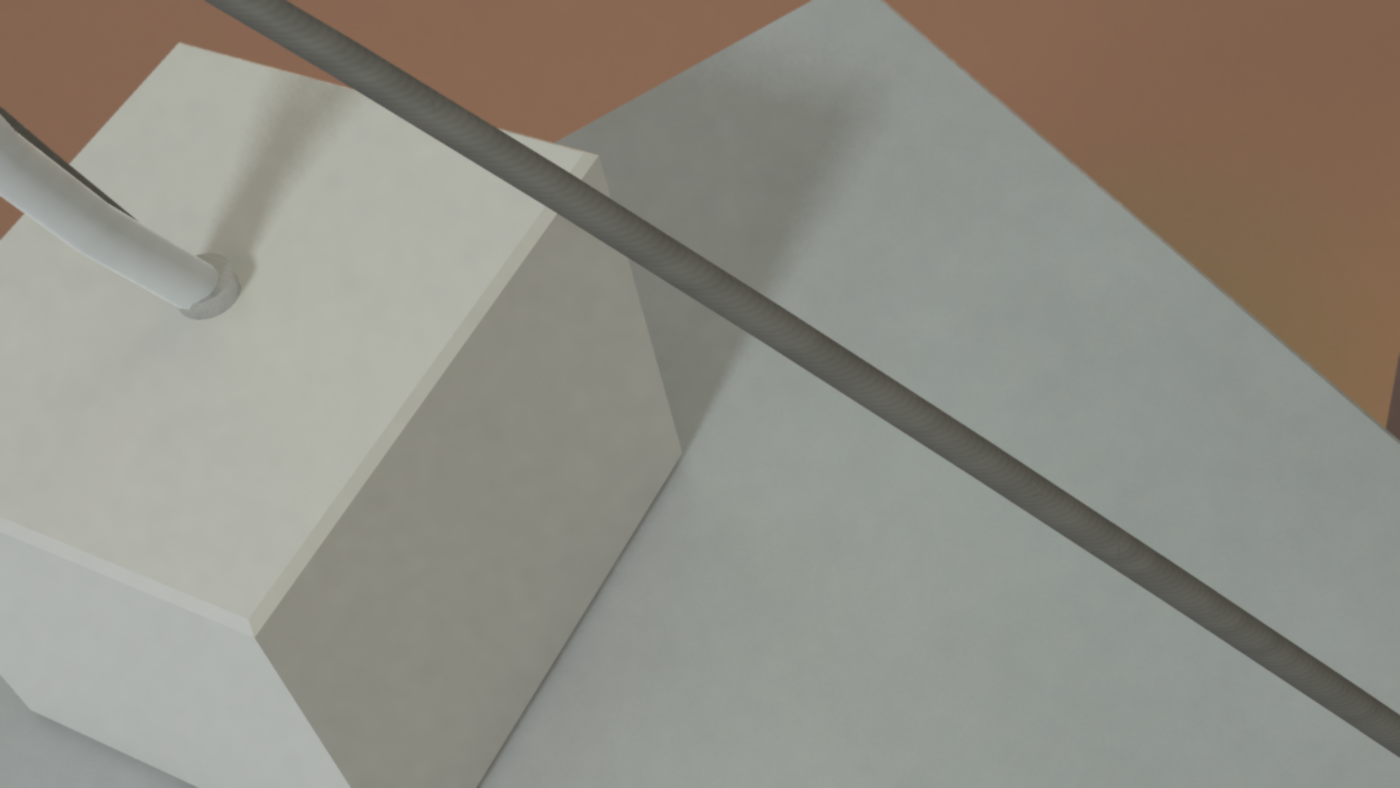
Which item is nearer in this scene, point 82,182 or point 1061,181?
point 82,182

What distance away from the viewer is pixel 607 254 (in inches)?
16.89

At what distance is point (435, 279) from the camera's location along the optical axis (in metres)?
0.396

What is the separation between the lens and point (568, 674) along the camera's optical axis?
0.462 m

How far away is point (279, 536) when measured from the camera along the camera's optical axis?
0.362 m

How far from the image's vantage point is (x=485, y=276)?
0.394 m

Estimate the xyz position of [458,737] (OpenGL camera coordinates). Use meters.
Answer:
(-0.052, -0.075, -0.431)

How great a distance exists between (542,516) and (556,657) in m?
0.045

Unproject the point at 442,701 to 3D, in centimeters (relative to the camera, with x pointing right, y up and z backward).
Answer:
(-5.4, -6.5, -42.0)

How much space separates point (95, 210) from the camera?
0.365 m

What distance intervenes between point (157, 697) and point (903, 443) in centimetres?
18.6

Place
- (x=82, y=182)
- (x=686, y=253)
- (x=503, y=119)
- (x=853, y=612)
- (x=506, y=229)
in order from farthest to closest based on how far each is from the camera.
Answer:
(x=503, y=119), (x=853, y=612), (x=506, y=229), (x=82, y=182), (x=686, y=253)

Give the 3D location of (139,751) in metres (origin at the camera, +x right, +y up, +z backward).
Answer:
(-0.129, -0.082, -0.458)

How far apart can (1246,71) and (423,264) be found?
128.9 cm

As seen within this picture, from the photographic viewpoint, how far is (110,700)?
0.434 metres

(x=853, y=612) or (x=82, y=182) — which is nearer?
(x=82, y=182)

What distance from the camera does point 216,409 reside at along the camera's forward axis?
15.10 inches

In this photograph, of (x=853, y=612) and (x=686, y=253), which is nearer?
(x=686, y=253)

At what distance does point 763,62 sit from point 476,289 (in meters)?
0.213

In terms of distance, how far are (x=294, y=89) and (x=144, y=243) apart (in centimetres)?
7.3

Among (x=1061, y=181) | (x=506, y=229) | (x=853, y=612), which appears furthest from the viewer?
(x=1061, y=181)

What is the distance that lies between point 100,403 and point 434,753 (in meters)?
0.102

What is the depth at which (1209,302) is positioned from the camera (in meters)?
0.500
